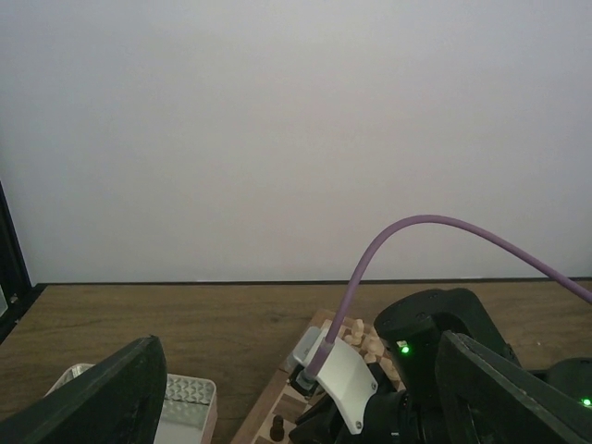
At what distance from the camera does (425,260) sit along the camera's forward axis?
73.8 cm

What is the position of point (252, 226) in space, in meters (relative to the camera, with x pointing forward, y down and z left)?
(0.646, 0.002, 0.083)

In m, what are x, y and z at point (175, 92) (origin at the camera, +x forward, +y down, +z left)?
(0.528, -0.195, 0.182)

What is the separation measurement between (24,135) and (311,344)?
52.2 centimetres

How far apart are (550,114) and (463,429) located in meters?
0.723

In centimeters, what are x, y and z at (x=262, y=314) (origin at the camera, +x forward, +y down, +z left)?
(59.2, 14.6, 6.1)

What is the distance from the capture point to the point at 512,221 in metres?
0.726

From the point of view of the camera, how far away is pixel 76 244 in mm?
614

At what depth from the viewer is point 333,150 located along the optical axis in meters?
0.603

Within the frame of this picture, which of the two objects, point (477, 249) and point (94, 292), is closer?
point (94, 292)

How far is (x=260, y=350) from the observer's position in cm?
52.3

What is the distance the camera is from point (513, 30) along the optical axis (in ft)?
1.822

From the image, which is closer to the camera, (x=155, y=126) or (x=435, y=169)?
(x=155, y=126)

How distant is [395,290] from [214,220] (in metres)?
0.359

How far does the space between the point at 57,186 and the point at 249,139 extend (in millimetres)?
310

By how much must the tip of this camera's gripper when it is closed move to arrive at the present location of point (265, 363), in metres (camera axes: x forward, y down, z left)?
(0.406, 0.158, 0.049)

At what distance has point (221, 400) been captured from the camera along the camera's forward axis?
445mm

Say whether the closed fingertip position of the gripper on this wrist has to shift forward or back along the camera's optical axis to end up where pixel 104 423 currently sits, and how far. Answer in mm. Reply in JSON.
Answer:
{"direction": "back", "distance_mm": 27}

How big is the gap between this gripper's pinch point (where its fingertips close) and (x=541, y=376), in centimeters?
22.7

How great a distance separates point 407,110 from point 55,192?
58.0 centimetres

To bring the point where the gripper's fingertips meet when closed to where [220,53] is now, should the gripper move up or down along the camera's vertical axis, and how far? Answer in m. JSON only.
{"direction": "up", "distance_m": 0.280}

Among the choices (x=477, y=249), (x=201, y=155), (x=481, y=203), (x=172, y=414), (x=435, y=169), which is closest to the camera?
(x=172, y=414)

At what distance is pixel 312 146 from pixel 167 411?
425 mm

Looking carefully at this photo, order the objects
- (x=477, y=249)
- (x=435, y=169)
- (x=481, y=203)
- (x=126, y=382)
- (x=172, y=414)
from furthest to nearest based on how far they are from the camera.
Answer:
(x=477, y=249)
(x=481, y=203)
(x=435, y=169)
(x=172, y=414)
(x=126, y=382)

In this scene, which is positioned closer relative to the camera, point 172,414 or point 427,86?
point 172,414

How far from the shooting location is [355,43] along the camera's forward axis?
532 millimetres

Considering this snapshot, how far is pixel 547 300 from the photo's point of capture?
0.696m
